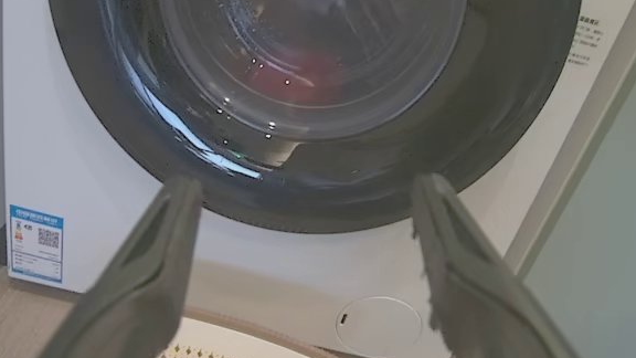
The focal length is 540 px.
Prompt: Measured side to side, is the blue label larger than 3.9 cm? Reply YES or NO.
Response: YES

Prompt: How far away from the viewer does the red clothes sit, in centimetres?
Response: 58.2 cm

